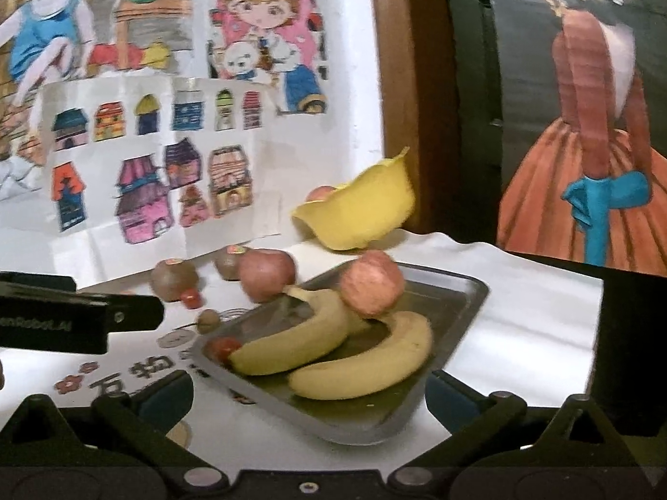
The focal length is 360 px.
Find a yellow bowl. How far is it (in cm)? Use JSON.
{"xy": [375, 203], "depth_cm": 49.3}
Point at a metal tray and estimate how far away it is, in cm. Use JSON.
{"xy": [450, 299], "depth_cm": 39.9}
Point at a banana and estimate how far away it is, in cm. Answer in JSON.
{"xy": [367, 372], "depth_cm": 25.1}
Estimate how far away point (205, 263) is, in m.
0.515
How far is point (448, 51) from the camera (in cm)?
64.9
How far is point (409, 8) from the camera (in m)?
0.519
